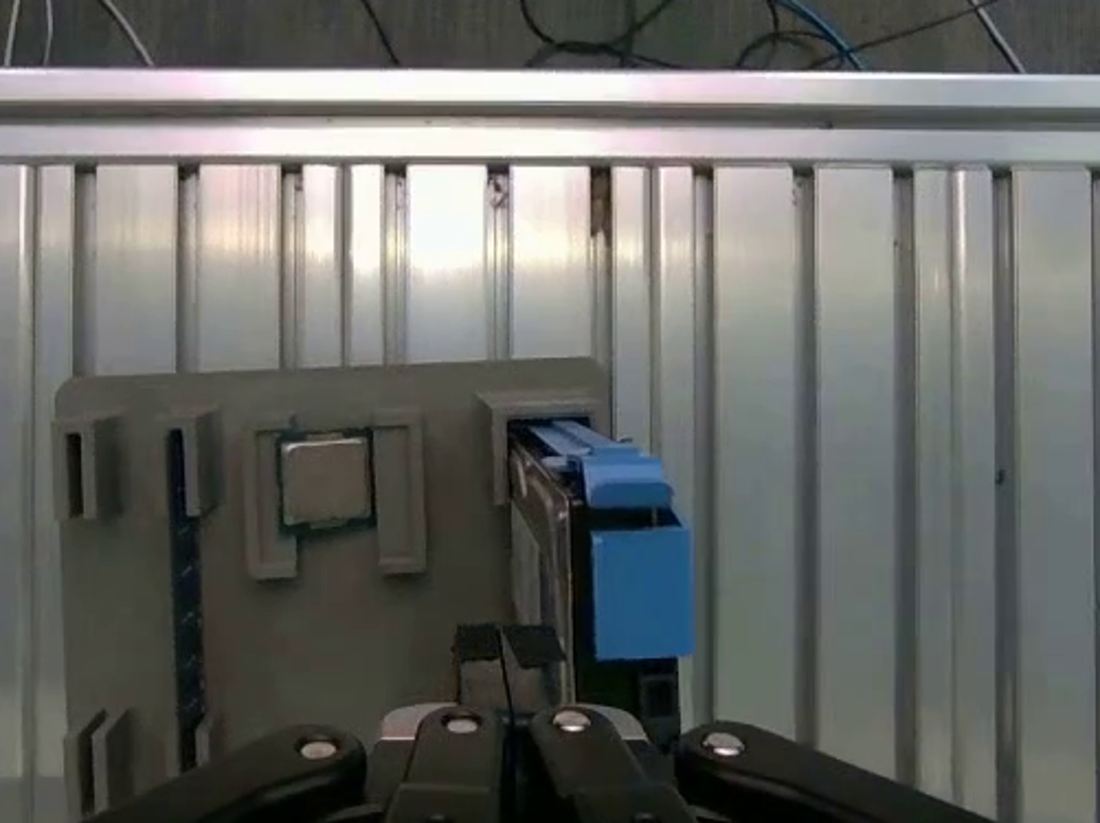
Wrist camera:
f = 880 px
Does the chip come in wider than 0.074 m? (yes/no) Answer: no
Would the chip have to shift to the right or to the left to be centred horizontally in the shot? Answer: right
